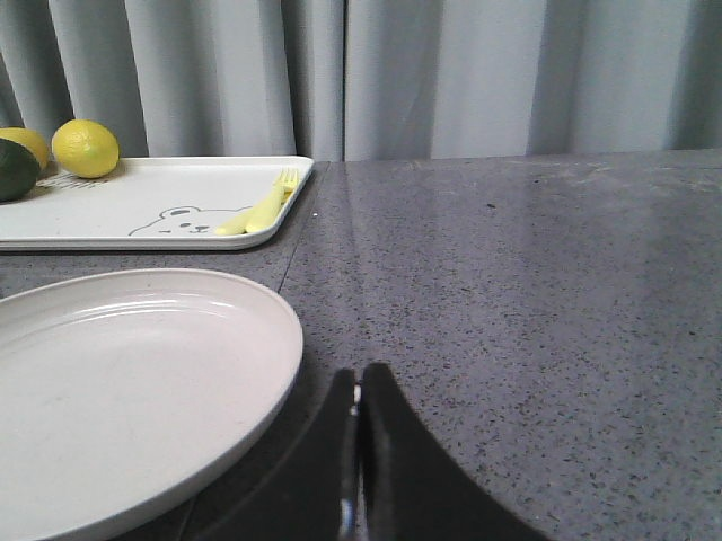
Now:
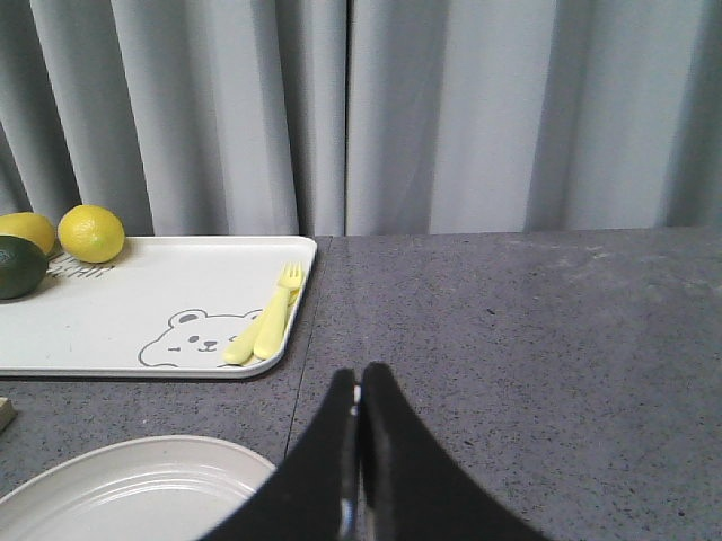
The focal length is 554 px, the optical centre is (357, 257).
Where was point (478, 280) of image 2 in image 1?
[479, 186]
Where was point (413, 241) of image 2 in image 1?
[413, 163]
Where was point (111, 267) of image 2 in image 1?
[104, 182]
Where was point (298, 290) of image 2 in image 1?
[293, 190]
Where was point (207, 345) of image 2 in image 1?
[198, 229]
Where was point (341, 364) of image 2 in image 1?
[335, 242]
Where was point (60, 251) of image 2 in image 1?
[54, 171]
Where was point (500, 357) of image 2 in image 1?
[500, 235]
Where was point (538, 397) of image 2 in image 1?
[539, 259]
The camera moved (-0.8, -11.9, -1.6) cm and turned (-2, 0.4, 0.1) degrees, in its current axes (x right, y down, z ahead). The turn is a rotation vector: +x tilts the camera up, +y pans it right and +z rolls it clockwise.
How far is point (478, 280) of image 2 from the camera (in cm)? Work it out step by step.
In image 1: (479, 186)
Lens distortion: small
Without the rotation = (479, 186) rotated by (2, -0.4, -0.1) degrees = (475, 166)
Disparity in y = 166 - 280 = -114 px
Pixels from centre = 166 - 257 = -91 px
Depth = (focal length * move down - pixels from centre * move ahead) / disparity = (554 * (-11.9) - (-91) * (-1.6)) / (-114) = (-6592.6 - 145.6) / (-114) = -6738.2 / (-114) = 59.1 cm
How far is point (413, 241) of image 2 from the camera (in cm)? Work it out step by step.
In image 1: (413, 163)
Lens distortion: small
Without the rotation = (413, 163) rotated by (2, -0.4, -0.1) degrees = (409, 143)
Disparity in y = 143 - 241 = -98 px
Pixels from centre = 143 - 257 = -114 px
Depth = (focal length * move down - pixels from centre * move ahead) / disparity = (554 * (-11.9) - (-114) * (-1.6)) / (-98) = (-6592.6 - 182.4) / (-98) = -6775 / (-98) = 69.1 cm
